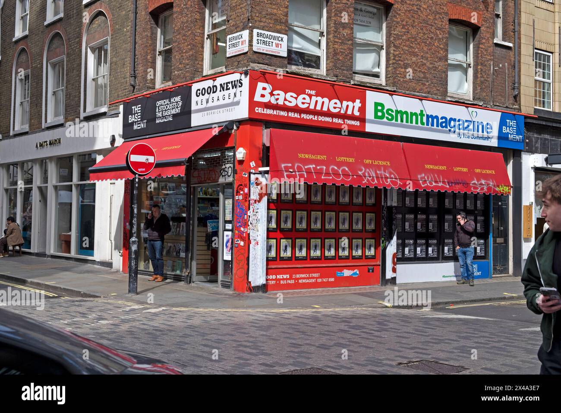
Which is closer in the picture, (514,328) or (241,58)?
(514,328)

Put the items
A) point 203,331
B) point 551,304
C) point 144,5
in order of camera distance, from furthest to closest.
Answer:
point 144,5 → point 203,331 → point 551,304

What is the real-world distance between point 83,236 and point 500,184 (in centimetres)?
1376

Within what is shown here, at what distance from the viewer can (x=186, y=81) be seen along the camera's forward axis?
16031 millimetres

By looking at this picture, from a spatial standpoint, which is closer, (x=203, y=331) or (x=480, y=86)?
(x=203, y=331)

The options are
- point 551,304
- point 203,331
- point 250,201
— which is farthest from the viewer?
point 250,201

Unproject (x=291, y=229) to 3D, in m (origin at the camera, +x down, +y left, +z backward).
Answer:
(0.56, -0.27, -14.66)

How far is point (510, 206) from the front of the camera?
19281 mm

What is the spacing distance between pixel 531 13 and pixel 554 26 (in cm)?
133

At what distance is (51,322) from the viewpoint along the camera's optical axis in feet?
31.3

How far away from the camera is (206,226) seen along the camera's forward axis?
51.3 feet

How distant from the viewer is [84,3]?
2086 cm

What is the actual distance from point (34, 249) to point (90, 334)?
16.7 meters

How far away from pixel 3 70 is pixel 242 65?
686 inches

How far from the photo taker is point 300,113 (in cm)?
1447

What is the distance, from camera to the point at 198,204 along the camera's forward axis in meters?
15.8

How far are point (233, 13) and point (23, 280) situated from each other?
28.8ft

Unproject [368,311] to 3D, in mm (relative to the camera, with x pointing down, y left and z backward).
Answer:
(2090, -1746, -11914)

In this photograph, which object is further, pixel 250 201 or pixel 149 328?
pixel 250 201

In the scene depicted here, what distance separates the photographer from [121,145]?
18328 mm

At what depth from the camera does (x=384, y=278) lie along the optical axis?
53.1 feet

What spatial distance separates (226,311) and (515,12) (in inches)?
575
